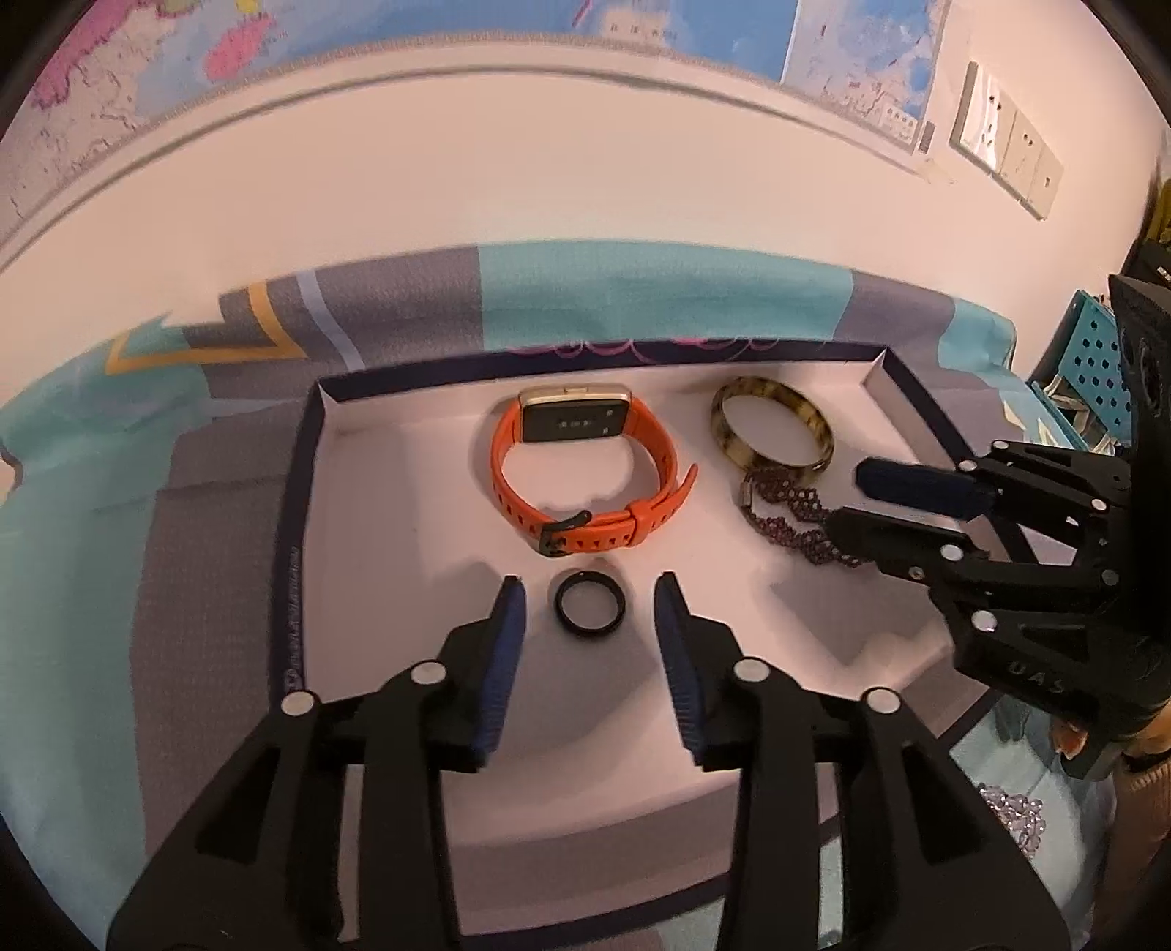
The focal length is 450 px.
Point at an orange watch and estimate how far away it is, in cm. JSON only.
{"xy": [547, 414], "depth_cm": 16.5}
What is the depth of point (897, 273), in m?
0.283
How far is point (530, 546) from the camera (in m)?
0.149
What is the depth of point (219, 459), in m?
0.153
